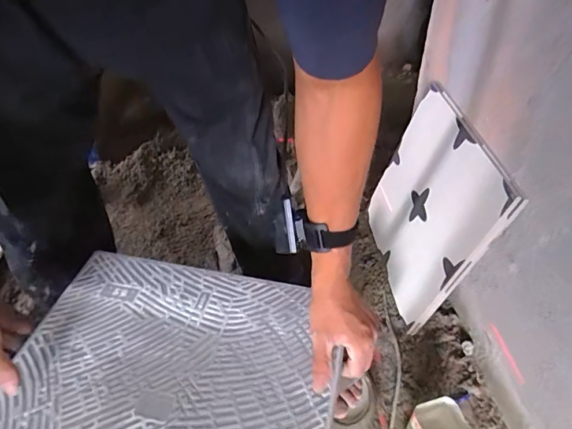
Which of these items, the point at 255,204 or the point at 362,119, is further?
the point at 255,204

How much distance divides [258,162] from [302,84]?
8.27 inches

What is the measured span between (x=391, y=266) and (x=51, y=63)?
0.813 m

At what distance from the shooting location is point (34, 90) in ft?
1.480

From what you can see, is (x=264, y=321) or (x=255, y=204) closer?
(x=264, y=321)

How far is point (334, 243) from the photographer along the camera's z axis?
459mm

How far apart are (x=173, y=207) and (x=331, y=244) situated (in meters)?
0.910

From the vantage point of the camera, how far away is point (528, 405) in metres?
0.700

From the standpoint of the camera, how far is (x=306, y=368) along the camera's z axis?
49.8 centimetres

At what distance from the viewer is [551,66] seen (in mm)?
573

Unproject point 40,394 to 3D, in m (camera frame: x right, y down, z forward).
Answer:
(-0.289, 0.211, 0.491)

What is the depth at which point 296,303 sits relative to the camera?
1.868 feet

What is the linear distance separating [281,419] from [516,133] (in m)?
0.561

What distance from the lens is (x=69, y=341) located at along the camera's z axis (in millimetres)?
541

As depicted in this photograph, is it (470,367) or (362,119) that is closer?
(362,119)

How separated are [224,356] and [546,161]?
52.9 centimetres

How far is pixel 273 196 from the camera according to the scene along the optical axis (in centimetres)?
65.1

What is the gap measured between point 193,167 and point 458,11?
88.1cm

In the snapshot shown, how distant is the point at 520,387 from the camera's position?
722 millimetres

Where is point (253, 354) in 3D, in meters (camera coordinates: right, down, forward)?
(-0.040, 0.172, 0.516)

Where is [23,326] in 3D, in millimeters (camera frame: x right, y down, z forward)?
(-341, 146, 541)

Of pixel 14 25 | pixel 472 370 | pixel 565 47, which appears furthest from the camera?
pixel 472 370

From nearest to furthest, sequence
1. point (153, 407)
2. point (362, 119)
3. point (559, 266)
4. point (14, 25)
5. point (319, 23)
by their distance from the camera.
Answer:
point (319, 23) → point (362, 119) → point (14, 25) → point (153, 407) → point (559, 266)
